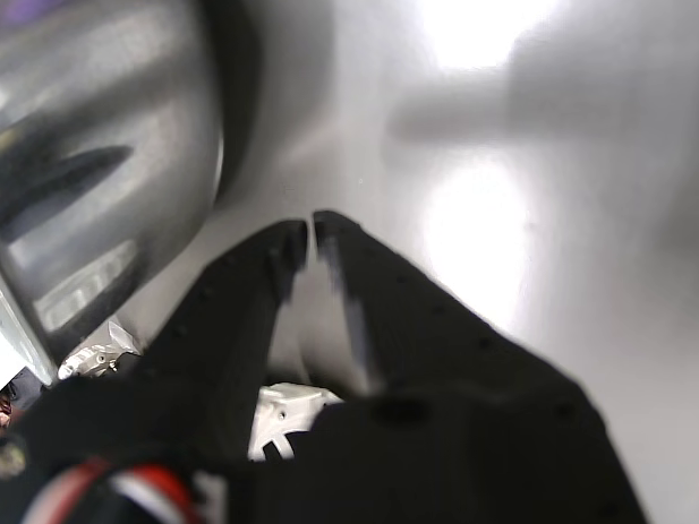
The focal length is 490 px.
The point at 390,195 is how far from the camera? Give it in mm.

Looks like 152 mm.

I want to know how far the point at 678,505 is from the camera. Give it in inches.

6 in.

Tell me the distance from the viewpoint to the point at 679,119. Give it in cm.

Close to 9 cm.

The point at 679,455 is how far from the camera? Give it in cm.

That's 14 cm.

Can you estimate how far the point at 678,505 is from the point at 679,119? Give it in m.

Roughly 0.17 m.

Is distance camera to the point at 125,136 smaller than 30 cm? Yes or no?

Yes.

